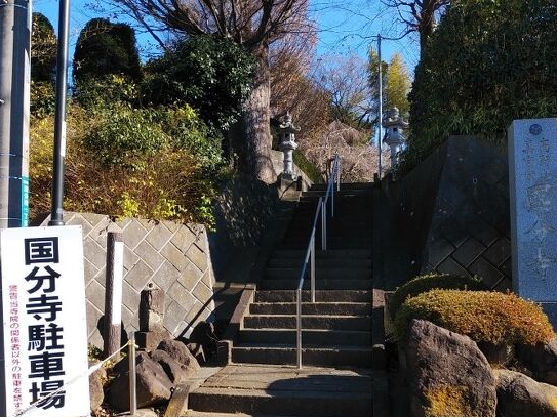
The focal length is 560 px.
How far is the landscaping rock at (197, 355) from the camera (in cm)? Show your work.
Edges: (191, 342), (205, 363)
Real span ≈ 33.6 cm
Span in pixels = sqrt((205 - 191)^2 + (363 - 342)^2) = 25 px
Distance from the camera = focal length * real span / span in pixels = 560 * 33.6 / 25 = 752.6 cm
